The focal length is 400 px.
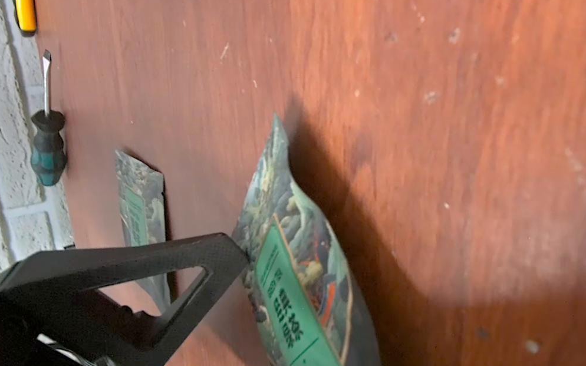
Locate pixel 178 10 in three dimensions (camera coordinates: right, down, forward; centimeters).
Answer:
(-4.3, -6.4, 17.1)

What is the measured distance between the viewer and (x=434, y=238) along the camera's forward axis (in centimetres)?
8.1

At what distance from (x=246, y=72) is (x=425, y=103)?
0.237ft

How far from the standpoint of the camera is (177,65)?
18.2 centimetres

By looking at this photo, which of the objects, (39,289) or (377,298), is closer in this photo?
(377,298)

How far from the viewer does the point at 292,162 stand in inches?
4.78

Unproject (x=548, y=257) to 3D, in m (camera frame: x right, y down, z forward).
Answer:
(0.044, 0.012, 0.060)

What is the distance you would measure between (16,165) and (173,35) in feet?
1.80

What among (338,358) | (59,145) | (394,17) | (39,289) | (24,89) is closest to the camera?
(394,17)

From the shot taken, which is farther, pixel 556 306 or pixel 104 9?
pixel 104 9

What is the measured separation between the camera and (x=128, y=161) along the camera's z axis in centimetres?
26.6

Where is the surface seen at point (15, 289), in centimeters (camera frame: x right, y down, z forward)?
(-9.3, 3.5, 16.3)

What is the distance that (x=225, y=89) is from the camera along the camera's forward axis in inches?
5.84

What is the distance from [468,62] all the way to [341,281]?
0.194ft

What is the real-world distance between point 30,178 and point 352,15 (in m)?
0.66

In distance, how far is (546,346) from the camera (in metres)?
0.06

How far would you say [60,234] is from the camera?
672 mm

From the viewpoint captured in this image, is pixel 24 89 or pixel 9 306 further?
pixel 24 89

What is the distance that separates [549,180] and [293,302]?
84mm

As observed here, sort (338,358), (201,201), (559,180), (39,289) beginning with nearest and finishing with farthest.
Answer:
(559,180) < (338,358) < (39,289) < (201,201)

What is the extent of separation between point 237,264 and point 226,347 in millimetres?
57

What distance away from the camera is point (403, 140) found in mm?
83

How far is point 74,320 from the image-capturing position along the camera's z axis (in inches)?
6.78
